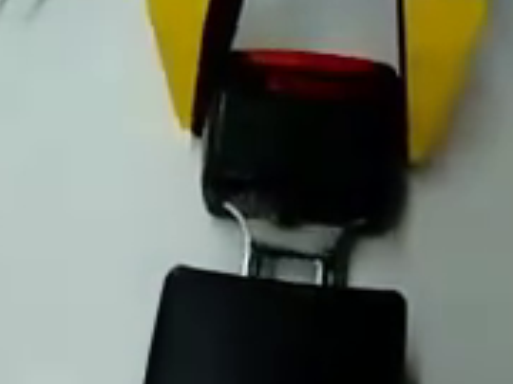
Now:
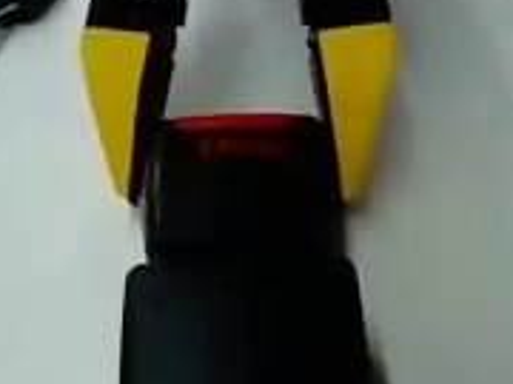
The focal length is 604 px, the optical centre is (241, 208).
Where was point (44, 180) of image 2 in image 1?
[89, 133]
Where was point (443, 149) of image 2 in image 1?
out of view
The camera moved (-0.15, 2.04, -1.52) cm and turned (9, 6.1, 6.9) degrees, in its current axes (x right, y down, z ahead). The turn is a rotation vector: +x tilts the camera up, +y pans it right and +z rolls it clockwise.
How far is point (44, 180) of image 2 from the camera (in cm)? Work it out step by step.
Same point in image 1: (89, 133)
Lens distortion: too large to triangulate
Depth ≈ 18.5 cm
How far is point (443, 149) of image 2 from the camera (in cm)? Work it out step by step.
Same point in image 1: out of view, so can't triangulate
Depth ≈ 19.0 cm
